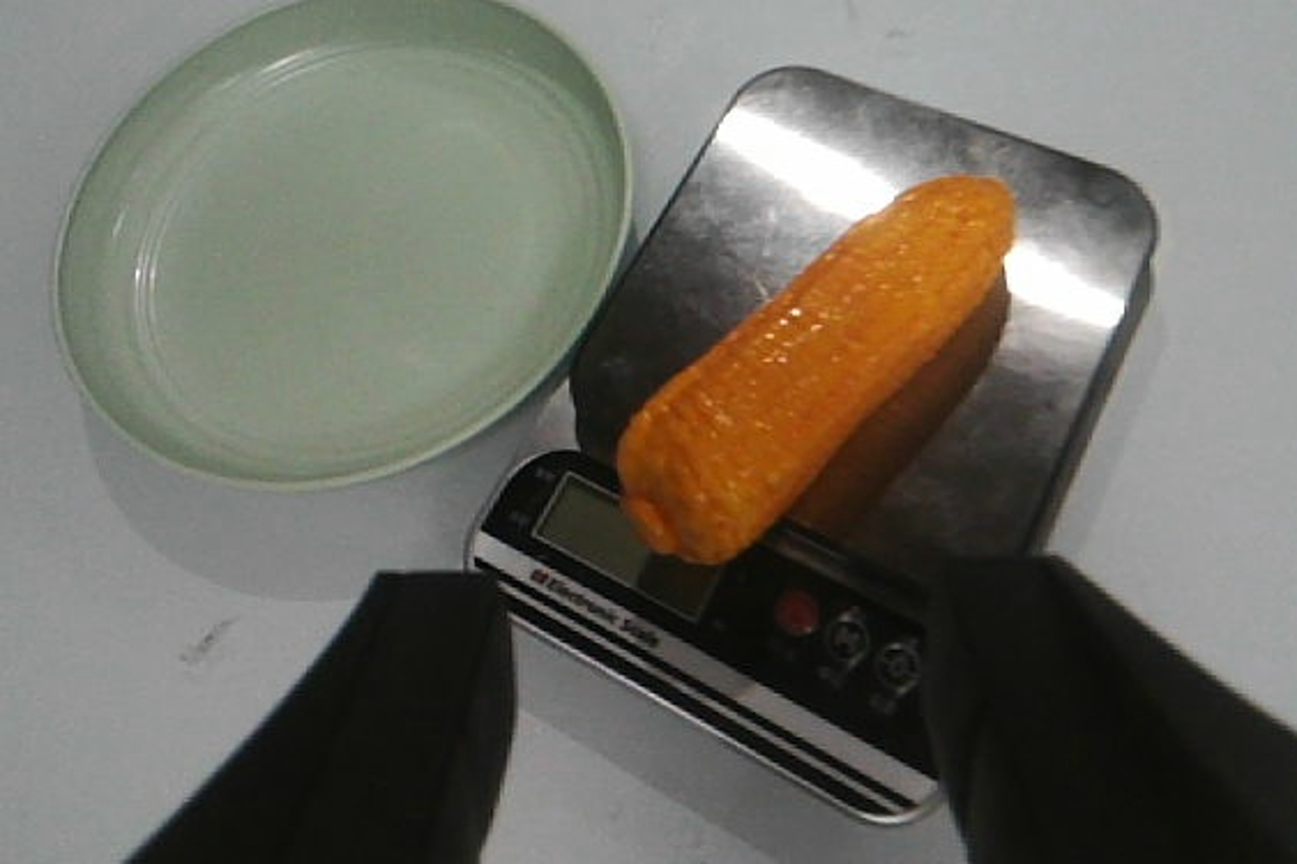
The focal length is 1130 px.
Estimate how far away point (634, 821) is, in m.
0.31
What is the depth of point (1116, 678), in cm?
9.2
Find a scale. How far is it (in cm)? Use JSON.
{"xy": [789, 648], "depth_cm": 30.1}
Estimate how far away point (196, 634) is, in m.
0.34
